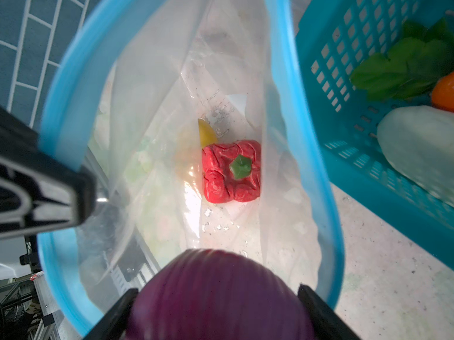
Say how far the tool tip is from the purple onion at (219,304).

The fingertips are 34 mm from the purple onion at (219,304).

